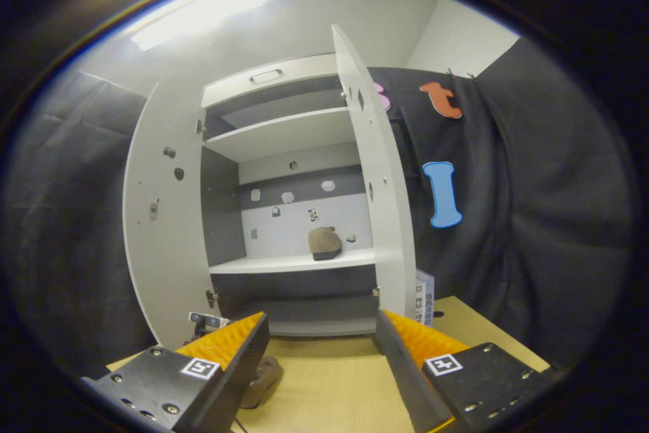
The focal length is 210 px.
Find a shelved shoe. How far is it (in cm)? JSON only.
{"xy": [325, 243], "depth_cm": 53.8}
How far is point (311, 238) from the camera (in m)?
0.552
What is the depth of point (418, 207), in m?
0.799
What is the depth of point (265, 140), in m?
0.635
